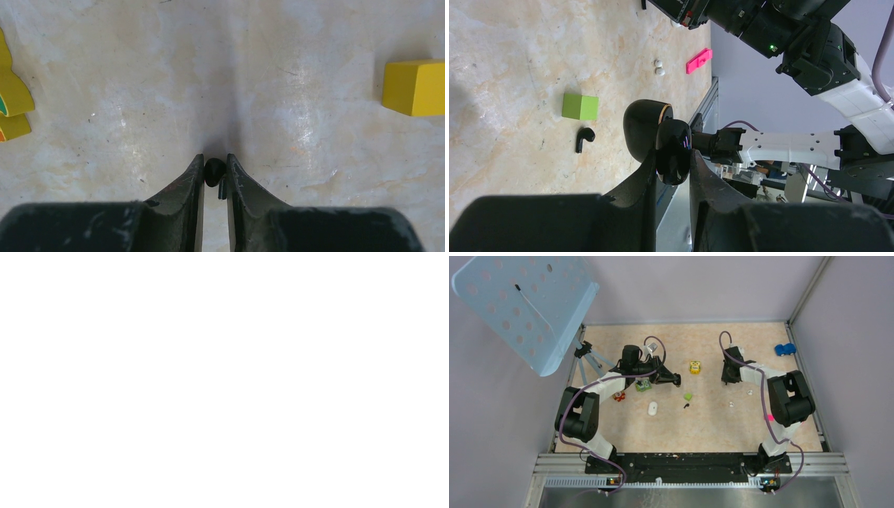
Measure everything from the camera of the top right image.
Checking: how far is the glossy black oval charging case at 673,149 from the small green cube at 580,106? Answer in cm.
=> 14.1 centimetres
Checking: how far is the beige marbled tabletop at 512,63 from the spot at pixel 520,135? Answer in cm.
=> 6.2 centimetres
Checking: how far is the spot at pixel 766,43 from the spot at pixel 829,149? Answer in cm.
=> 27.5 centimetres
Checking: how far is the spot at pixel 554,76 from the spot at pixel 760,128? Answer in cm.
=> 79.7 centimetres
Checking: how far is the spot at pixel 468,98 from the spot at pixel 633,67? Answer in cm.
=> 21.1 centimetres
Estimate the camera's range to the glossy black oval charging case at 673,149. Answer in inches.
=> 5.1 inches
